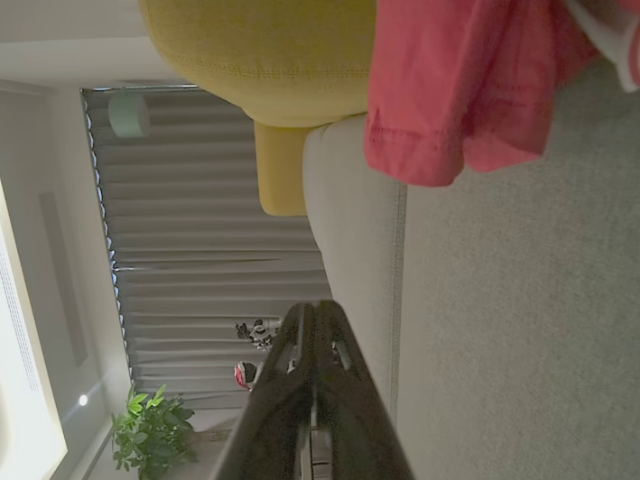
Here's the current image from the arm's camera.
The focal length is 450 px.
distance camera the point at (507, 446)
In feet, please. 0.8 feet
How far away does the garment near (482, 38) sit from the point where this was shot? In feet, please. 0.5 feet
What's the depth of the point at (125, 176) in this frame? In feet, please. 12.7 feet
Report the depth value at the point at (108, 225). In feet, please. 13.0 feet
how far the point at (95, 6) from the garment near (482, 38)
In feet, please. 6.7 feet
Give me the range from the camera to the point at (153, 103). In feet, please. 12.3 feet
